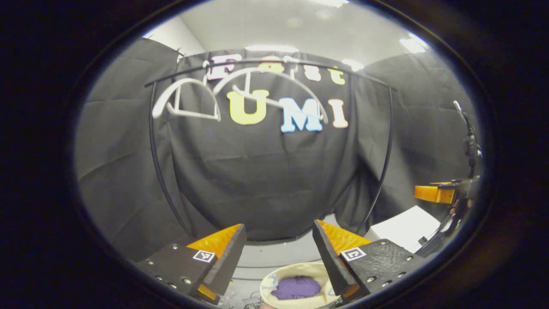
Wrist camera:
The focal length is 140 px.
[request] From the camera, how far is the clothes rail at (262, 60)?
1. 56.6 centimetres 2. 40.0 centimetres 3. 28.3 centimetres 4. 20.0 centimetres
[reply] 3
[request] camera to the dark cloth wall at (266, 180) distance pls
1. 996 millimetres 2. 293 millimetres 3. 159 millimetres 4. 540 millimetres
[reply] 1
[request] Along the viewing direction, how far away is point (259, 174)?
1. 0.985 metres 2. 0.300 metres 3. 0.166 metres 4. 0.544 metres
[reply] 1
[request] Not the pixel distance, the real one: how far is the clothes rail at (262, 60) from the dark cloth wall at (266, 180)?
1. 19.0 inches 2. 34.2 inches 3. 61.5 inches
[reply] 2
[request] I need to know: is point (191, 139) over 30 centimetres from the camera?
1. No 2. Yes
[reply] 2
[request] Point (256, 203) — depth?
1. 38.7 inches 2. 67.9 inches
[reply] 1
